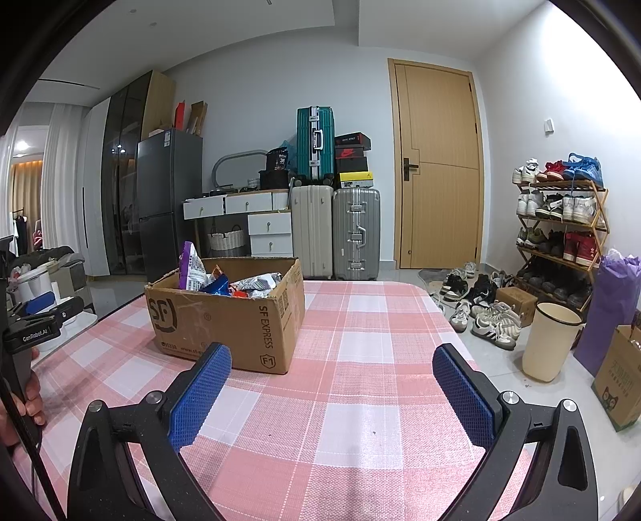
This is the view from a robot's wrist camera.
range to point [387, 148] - 2.4 m
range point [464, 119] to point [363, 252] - 2.1 m
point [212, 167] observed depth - 2.5 m
